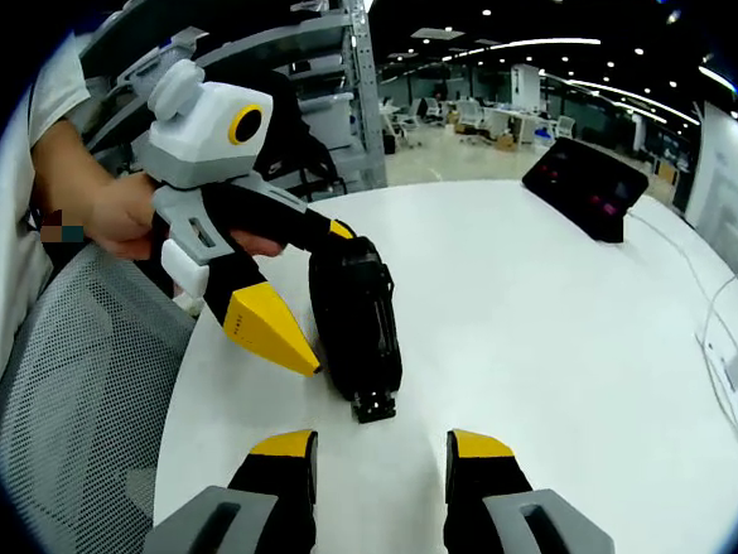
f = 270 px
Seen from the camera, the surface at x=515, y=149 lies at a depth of 328.5cm.
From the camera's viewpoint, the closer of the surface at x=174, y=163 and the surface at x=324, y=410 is the surface at x=174, y=163.
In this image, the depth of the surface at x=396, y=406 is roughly 17.0cm.
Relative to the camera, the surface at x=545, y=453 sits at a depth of 11.5cm.
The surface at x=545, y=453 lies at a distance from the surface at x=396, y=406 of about 11.1cm.
